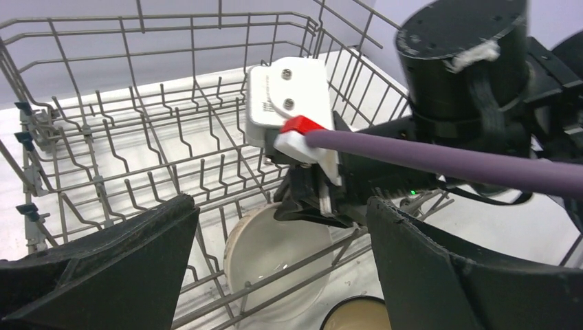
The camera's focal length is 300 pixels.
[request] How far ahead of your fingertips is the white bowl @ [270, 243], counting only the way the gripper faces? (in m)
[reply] Around 0.059 meters.
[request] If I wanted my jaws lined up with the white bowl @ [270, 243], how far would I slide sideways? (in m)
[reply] Left: 0.016 meters.
